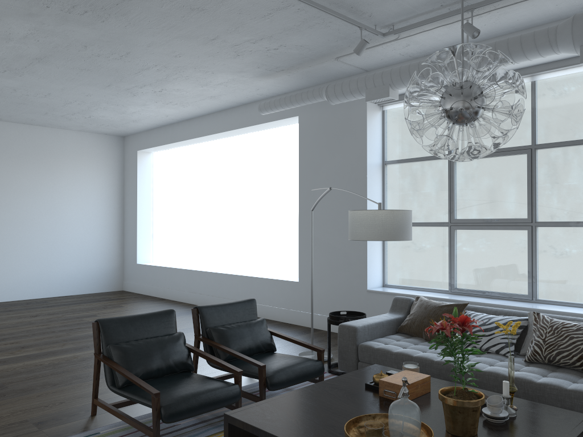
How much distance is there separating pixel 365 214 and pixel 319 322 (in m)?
3.60

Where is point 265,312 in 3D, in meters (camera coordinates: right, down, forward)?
(-0.38, 1.37, 7.37)

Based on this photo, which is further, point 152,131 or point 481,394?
point 152,131

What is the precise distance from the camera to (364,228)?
3297mm

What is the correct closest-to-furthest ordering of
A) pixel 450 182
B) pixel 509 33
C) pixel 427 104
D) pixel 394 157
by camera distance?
pixel 427 104, pixel 509 33, pixel 450 182, pixel 394 157

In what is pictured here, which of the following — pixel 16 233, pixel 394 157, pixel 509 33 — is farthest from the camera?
pixel 394 157

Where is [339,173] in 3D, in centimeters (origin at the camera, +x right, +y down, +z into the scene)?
(61, -57, 641)

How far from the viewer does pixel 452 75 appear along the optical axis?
7.20ft

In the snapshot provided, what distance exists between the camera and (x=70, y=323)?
23.0ft

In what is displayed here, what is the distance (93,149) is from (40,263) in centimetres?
246

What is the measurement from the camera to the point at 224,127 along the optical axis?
8142mm

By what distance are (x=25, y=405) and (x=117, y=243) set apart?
273 inches

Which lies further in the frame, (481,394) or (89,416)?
(89,416)

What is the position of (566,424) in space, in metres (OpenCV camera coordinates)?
(1.32, 1.00, 2.43)

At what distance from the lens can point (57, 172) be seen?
968 centimetres

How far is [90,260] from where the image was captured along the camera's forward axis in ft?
33.2

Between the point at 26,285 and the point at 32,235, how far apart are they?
0.92m

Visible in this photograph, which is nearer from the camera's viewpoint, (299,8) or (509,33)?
(299,8)

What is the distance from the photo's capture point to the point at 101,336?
3.59 metres

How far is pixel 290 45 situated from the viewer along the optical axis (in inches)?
205

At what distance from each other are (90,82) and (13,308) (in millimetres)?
4152

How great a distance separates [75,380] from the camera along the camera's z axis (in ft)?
14.6

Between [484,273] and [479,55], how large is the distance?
53.1 ft
